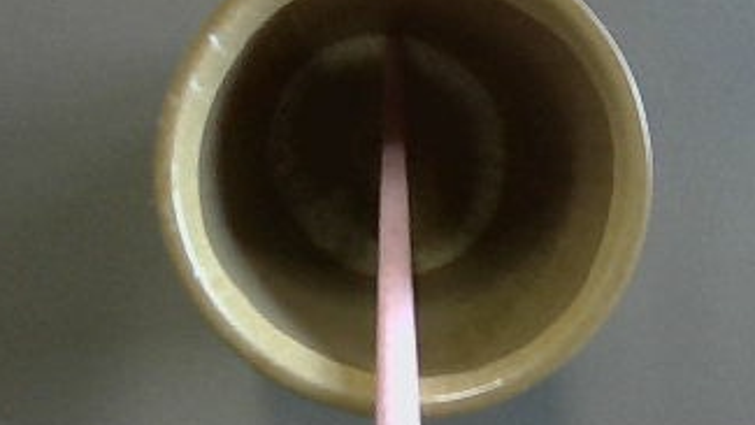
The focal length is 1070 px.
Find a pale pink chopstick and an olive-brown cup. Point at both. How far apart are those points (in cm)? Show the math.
Pale pink chopstick: at (396, 377), depth ≈ 17.4 cm
Olive-brown cup: at (203, 238), depth ≈ 18.2 cm
Difference in the image plane ≈ 3.9 cm
Depth difference = 18.2 - 17.4 = 0.8 cm
Total distance = √(difference in the image plane² + depth difference²) = √(3.9² + 0.8²) = 4.0 cm
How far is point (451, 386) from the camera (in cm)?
18.3
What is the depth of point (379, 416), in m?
0.17
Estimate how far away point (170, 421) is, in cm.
30.4
